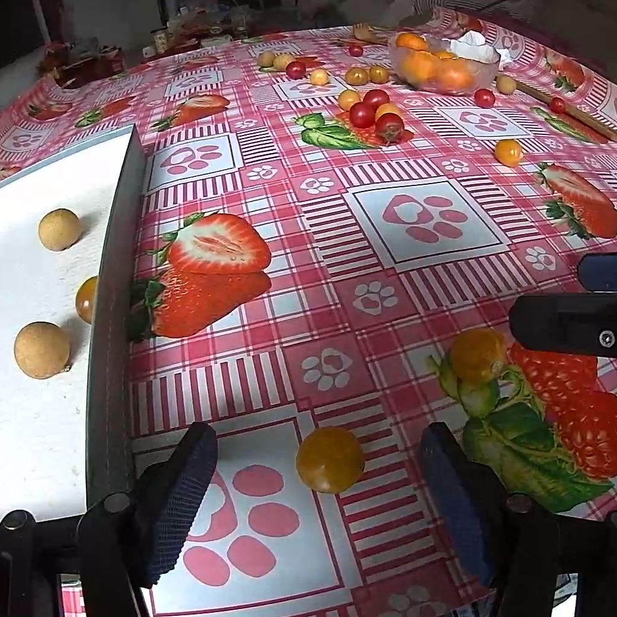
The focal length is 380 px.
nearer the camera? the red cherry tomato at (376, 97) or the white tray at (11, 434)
the white tray
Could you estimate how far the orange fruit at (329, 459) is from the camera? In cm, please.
roughly 10.6 cm
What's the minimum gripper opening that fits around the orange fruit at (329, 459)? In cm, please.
roughly 2.1 cm
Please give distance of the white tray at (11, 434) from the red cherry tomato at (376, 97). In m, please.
roughly 0.339 m
